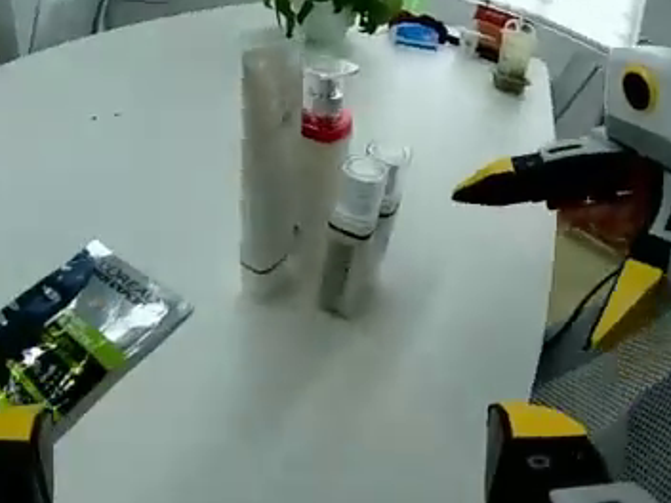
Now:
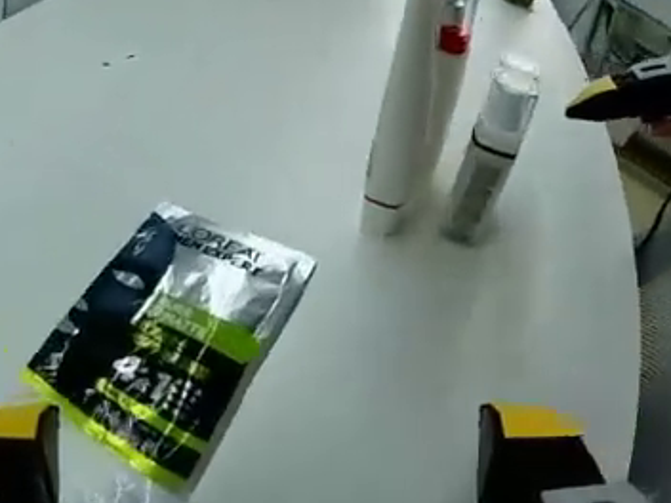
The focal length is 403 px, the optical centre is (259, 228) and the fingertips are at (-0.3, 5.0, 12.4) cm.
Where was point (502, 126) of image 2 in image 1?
[350, 209]
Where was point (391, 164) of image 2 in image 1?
[254, 234]
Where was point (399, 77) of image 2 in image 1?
[248, 160]
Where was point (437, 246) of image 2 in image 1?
[311, 313]
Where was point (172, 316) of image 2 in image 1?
[72, 326]
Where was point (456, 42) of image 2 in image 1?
[325, 131]
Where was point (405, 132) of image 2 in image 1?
[258, 207]
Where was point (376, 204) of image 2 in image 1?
[246, 268]
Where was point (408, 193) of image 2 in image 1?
[273, 261]
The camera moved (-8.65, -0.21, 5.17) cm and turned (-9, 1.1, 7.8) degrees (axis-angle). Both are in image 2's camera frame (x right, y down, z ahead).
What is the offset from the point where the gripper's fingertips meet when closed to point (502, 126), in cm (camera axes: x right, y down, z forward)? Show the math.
Match in image 1: (350, 209)
Lens distortion: too large to triangulate
Depth ≈ 18.5 cm
Right of the camera ≈ 13.2 cm
Down from the camera ≈ -5.5 cm
Offset = (right, down, depth) − fingertips = (13.2, -5.5, 18.5) − (-0.3, 5.0, 12.4) = (13.5, -10.5, 6.1) cm
Between the fingers? no
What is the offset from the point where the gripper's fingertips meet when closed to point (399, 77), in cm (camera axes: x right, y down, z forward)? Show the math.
Match in image 1: (248, 160)
Lens distortion: too large to triangulate
Depth ≈ 17.3 cm
Right of the camera ≈ 6.6 cm
Down from the camera ≈ -7.2 cm
Offset = (right, down, depth) − fingertips = (6.6, -7.2, 17.3) − (-0.3, 5.0, 12.4) = (6.9, -12.2, 4.9) cm
Between the fingers? no
